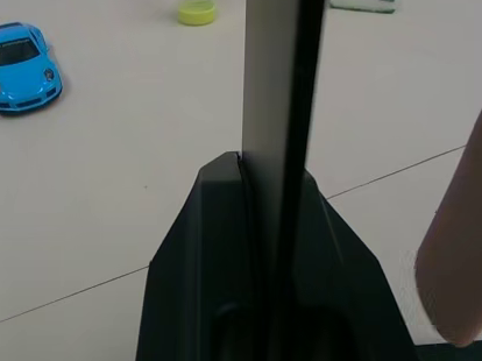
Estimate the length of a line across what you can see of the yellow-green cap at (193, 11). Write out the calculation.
Actual size ≈ 3.1 cm
Endpoints: (178, 11), (217, 11)
Apparent size = 217 − 178 = 39 px
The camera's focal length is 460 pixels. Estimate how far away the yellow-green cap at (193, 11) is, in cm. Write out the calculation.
Distance = focal length × actual size / apparent size = 460 × 3.1 / 39 = 36.6 cm
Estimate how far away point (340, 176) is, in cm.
22.4
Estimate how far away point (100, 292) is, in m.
0.178
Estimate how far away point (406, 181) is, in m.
0.219
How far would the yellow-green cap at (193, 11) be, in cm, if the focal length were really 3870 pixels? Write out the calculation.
Distance = focal length × actual size / apparent size = 3870 × 3.1 / 39 = 307.6 cm
